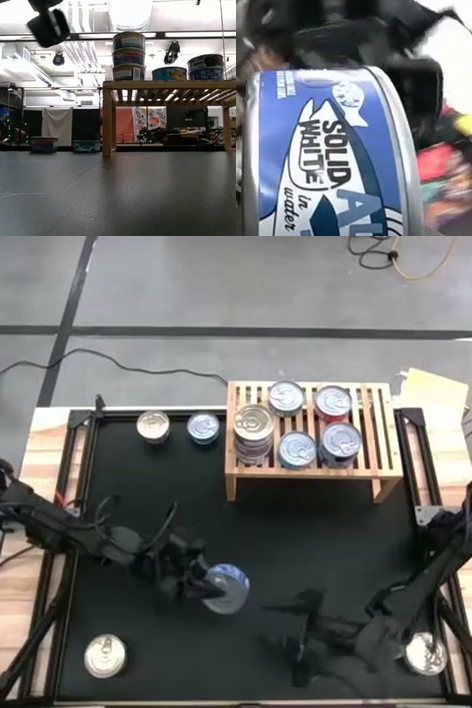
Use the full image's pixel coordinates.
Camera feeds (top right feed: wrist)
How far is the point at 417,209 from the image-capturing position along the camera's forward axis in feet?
0.235

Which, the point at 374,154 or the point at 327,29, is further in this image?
the point at 327,29

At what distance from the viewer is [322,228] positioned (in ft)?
0.215

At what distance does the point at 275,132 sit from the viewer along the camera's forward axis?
0.240 feet

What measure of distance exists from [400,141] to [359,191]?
15 mm

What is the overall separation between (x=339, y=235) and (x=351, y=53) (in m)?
0.164

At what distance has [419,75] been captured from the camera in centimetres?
27.3

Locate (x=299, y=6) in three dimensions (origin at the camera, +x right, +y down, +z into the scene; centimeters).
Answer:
(-3.6, -7.1, 22.6)

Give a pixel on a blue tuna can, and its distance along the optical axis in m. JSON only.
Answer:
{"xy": [330, 206], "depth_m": 0.067}

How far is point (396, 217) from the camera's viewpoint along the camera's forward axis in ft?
0.229

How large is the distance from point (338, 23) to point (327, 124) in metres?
0.164

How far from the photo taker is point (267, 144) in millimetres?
71

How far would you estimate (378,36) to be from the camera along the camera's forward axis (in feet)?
0.750

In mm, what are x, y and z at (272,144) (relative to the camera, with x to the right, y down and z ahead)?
(-17, 5, 71)

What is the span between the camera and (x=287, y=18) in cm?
22.5
